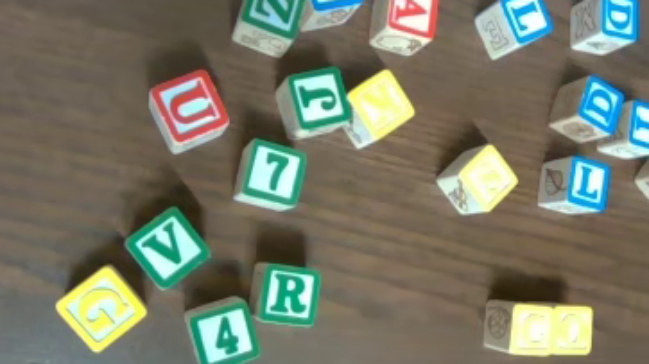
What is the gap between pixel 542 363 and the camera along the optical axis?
0.374m

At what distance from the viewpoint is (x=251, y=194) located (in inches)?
11.79

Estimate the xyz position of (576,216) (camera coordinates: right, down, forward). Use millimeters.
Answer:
(174, 24, 395)

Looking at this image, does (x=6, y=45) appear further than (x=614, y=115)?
No

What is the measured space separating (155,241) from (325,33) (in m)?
0.160

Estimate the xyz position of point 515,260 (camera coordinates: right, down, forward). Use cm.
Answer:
(12.6, 5.2, 37.6)

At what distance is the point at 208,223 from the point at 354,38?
0.141 meters

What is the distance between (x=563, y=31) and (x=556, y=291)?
0.589 feet

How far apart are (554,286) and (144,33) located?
0.299m

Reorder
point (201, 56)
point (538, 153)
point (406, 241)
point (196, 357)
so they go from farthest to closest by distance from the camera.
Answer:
point (538, 153) > point (406, 241) > point (201, 56) > point (196, 357)

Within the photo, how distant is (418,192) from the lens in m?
0.361

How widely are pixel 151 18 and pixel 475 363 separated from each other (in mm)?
279

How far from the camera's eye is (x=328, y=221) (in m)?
0.341

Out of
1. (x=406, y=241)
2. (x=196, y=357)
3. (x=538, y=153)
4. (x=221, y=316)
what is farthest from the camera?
(x=538, y=153)

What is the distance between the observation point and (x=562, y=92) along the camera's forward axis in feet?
1.297

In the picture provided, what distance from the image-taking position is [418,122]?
36.6cm

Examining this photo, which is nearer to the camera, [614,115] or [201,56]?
[201,56]

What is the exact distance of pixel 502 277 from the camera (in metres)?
0.372

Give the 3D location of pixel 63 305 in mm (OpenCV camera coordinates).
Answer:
(-119, 57, 266)

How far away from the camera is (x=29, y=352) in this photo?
28.7cm

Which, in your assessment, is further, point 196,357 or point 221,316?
point 196,357

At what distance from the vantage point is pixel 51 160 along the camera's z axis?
302mm

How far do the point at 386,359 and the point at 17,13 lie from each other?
27.3 cm
